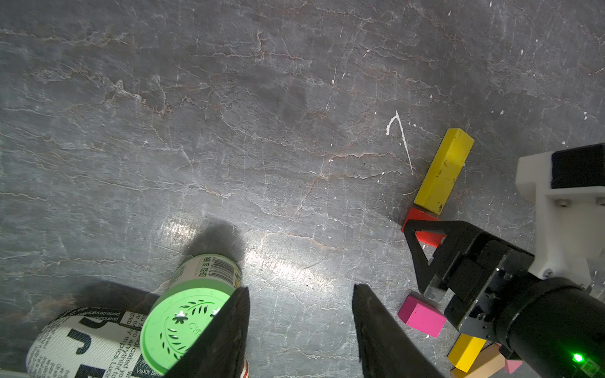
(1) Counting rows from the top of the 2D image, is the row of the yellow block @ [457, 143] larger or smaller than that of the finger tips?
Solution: Smaller
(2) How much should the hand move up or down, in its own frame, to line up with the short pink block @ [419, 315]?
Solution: Down: 16.2 cm
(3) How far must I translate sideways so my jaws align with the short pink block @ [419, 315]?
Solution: Right: 14.2 cm
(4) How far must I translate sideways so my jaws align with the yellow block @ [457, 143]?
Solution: Right: 16.9 cm
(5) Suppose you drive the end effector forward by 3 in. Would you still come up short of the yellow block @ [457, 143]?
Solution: Yes
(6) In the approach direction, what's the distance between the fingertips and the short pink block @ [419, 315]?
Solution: Around 9.6 cm
